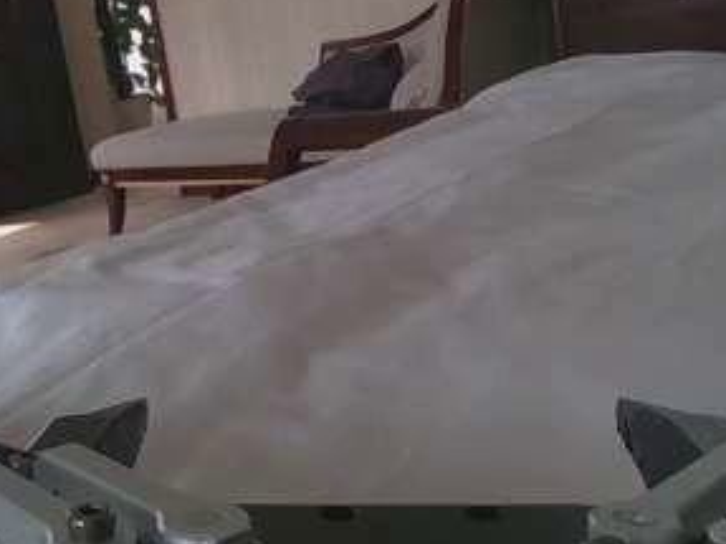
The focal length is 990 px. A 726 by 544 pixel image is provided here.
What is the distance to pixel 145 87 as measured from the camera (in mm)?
5417

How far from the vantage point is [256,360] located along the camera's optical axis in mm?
455

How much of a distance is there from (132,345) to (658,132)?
21.30 inches

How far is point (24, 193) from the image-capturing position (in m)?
5.037

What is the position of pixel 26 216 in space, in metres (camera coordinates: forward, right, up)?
(4.863, -1.669, 0.278)

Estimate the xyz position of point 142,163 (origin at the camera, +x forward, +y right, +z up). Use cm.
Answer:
(381.9, -85.7, 42.6)

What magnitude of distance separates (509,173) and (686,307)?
317 mm

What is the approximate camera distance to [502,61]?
3189 millimetres

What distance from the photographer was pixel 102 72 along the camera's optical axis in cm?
534.8

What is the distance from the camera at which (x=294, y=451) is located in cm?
38.5

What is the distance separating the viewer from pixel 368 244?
61.1 cm

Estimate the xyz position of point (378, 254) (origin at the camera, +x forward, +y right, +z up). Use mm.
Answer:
(592, 9, 11)

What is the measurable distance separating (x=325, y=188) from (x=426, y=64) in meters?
2.482

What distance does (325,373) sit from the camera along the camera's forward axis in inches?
17.40

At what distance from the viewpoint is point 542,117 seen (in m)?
1.041
